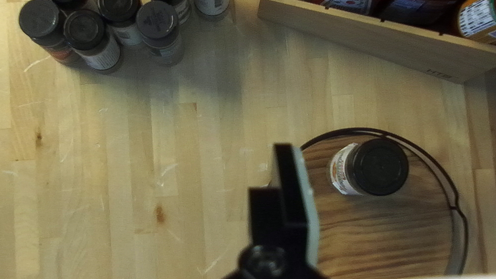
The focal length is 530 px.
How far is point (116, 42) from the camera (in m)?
0.593
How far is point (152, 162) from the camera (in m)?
0.642
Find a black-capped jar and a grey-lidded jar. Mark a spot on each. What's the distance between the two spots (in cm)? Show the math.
Black-capped jar: at (119, 1), depth ≈ 54.6 cm
Grey-lidded jar: at (156, 14), depth ≈ 54.2 cm
Offset across the image ≈ 4.1 cm
Depth offset = 54.6 − 54.2 = 0.4 cm
Straight-line distance = √(offset across the image² + depth offset²) = √(4.1² + 0.4²) = 4.1 cm
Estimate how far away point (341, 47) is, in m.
0.661
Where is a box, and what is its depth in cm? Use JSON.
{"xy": [430, 51], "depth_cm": 59.1}
